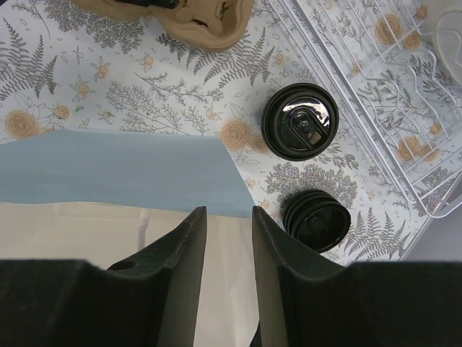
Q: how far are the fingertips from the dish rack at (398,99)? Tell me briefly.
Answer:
The distance from the fingertips to the dish rack at (398,99) is 40.4 cm.
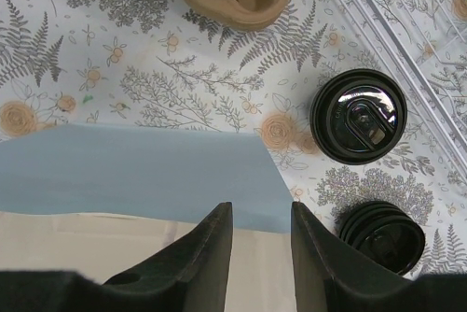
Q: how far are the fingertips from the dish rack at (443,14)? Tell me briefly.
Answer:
The distance from the fingertips to the dish rack at (443,14) is 39.1 cm.
